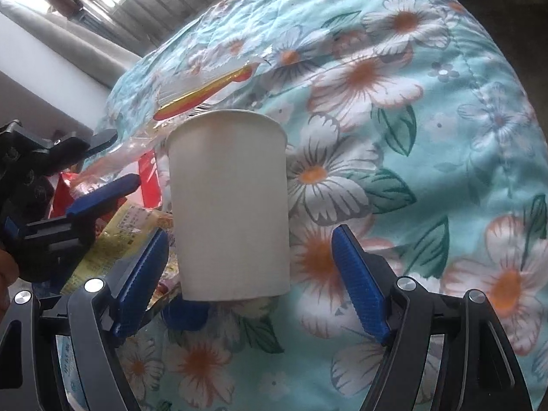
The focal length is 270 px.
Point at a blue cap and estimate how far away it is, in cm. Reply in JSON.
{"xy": [186, 313], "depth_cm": 15.2}
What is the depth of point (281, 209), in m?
0.123
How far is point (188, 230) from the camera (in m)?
0.115
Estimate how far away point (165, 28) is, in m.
2.173
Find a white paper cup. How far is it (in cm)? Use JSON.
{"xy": [231, 209], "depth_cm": 11.2}
